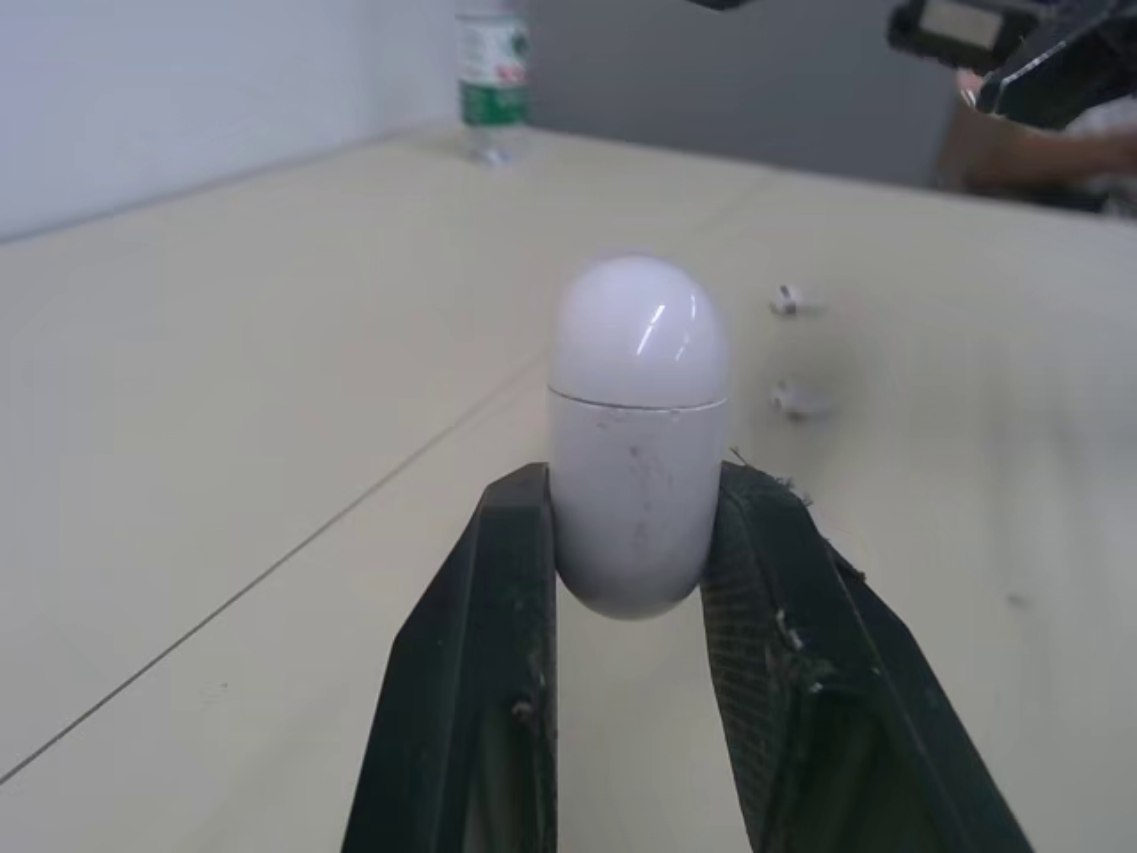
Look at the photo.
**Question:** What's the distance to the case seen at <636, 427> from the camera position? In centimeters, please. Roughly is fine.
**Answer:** Close to 7 centimeters.

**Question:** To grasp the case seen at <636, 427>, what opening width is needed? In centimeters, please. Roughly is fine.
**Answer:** Probably around 2 centimeters.

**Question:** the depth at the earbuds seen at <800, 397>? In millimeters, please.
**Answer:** 324 millimeters from the camera.

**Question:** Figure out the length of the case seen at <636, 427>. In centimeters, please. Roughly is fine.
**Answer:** Maybe 4 centimeters.

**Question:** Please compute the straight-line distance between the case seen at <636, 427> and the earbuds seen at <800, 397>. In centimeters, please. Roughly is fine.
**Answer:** Just about 27 centimeters.

